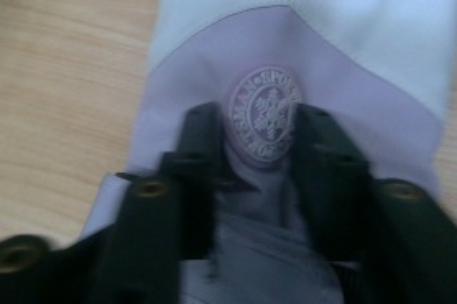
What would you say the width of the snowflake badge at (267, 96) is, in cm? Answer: Best guess: 1.7 centimetres.
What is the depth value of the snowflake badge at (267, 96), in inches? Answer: The depth is 3.8 inches.
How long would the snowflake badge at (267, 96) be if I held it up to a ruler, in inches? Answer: close to 1.1 inches
